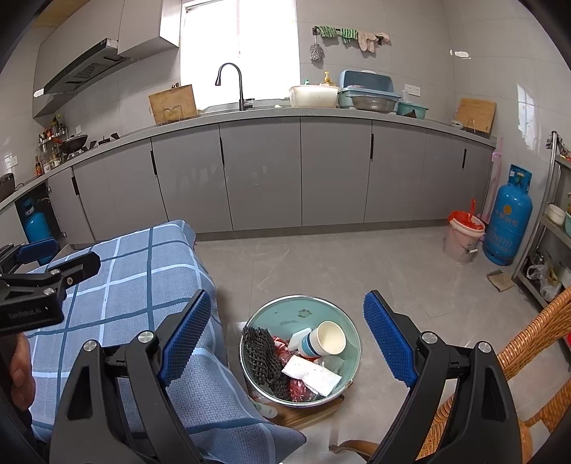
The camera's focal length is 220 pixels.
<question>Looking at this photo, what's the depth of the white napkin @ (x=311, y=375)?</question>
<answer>34.2 cm.</answer>
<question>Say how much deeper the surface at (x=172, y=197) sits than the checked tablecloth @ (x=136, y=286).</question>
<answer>About 87.2 cm further away.</answer>
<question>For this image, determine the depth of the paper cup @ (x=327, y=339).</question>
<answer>About 38.9 cm from the camera.</answer>
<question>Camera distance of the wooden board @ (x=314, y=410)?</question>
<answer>The camera is 39.1 cm from the wooden board @ (x=314, y=410).</answer>
